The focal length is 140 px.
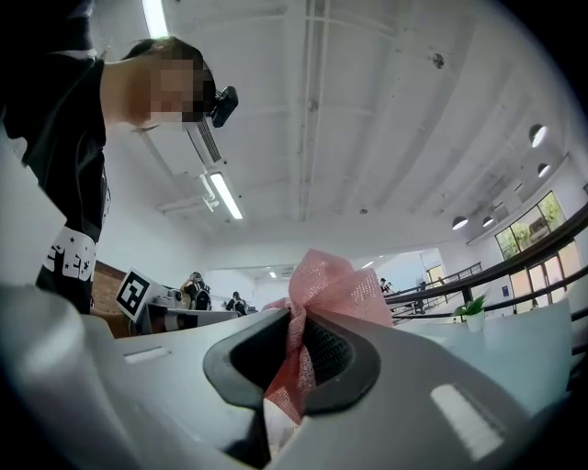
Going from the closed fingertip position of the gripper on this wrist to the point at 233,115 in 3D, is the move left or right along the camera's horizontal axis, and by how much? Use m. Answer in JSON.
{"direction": "left", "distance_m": 0.930}

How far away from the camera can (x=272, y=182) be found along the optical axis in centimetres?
290.6

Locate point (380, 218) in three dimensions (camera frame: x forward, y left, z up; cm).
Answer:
(422.5, -295.3, 67.0)

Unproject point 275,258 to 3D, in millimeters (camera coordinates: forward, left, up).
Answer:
(3697, 503, -537)

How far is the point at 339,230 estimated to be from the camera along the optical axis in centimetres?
402.0

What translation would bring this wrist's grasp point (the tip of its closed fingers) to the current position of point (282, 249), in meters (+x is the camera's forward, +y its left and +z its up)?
(3.685, 0.304, -0.241)

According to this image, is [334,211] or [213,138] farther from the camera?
[334,211]

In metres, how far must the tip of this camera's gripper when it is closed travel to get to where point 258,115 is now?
2.616

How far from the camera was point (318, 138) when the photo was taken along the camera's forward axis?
2.231 meters

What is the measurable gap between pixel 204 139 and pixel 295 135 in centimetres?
138.1

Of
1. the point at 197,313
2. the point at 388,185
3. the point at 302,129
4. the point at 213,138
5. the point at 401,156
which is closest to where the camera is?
the point at 197,313

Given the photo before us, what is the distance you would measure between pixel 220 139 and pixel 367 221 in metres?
4.468

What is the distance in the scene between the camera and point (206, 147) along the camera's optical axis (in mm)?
1428

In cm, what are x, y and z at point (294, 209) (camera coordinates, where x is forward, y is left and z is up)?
(360.2, -1.8, 76.3)

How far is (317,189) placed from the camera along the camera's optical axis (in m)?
3.378

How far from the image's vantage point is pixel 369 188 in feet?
11.479

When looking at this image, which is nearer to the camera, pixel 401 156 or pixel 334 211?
pixel 401 156

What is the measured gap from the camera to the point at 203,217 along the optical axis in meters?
3.340

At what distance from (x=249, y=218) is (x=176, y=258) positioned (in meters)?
2.172

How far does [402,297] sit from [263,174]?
3.059m

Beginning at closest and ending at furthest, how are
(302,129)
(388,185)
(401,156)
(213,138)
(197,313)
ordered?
(197,313)
(213,138)
(302,129)
(401,156)
(388,185)

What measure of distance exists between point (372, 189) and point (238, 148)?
11.616ft

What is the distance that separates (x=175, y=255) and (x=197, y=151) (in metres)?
2.519

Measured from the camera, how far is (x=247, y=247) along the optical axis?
149.02 inches

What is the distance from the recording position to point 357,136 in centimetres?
219.8

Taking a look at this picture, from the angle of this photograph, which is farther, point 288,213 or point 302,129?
point 288,213

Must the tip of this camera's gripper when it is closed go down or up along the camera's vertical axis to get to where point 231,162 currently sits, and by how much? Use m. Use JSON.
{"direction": "up", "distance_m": 1.512}
